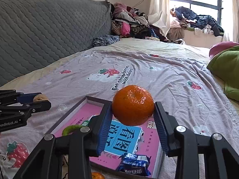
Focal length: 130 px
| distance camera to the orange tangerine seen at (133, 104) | 10.2 cm |
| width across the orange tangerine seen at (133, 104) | 3.8 cm |
